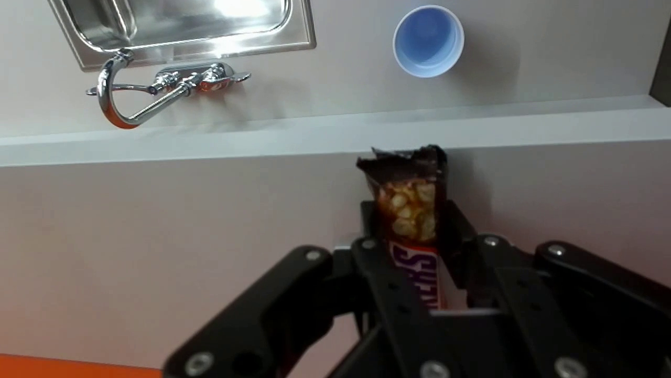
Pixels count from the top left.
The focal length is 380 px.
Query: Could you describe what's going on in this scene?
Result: A black robotic gripper is holding a wrapped snack bar over a pale surface. Beyond a raised white ledge there is a shiny metal sink with a chrome faucet, and a blue-lined cup stands off to the right. A strip of orange shows at the lower left edge.
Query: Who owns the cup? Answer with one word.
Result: Unknown
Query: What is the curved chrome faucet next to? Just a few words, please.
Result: A metal sink basin.
Query: How far off is the point at (472, 67) from whoever took this picture (inches)? Answer in JSON.
Result: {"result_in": 24.7}
